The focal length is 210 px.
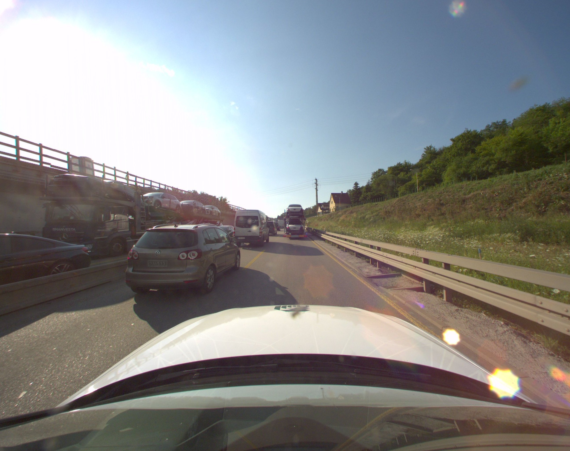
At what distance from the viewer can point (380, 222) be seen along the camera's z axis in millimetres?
31372

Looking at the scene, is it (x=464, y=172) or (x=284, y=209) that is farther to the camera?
(x=464, y=172)

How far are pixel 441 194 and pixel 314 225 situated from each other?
32.2m

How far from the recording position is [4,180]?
11.6 m

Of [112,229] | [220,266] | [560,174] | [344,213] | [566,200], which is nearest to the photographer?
[220,266]

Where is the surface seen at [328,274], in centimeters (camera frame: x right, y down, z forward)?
(123, 157, 670)

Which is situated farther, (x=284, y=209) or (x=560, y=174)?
(x=284, y=209)

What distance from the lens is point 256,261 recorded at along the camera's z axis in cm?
923

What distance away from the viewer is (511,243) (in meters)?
10.1

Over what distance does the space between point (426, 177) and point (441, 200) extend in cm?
2870

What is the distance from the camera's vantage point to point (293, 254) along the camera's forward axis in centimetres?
1139

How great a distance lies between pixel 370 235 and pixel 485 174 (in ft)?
113

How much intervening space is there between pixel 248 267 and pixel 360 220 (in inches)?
1282

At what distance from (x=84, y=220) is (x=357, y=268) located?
1191cm

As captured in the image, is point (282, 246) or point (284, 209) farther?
point (284, 209)

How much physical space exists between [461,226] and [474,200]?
631cm

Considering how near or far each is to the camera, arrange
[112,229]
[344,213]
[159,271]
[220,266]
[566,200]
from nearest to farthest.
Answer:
[159,271] < [220,266] < [112,229] < [566,200] < [344,213]

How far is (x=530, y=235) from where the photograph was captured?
1162 centimetres

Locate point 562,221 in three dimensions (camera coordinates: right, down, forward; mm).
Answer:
(14198, -150, 11080)

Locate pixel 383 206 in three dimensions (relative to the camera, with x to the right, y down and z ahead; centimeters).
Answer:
(1689, -308, 3804)

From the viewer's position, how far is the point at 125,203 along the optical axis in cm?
1121

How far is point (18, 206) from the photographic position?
512 inches

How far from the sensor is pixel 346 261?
858cm
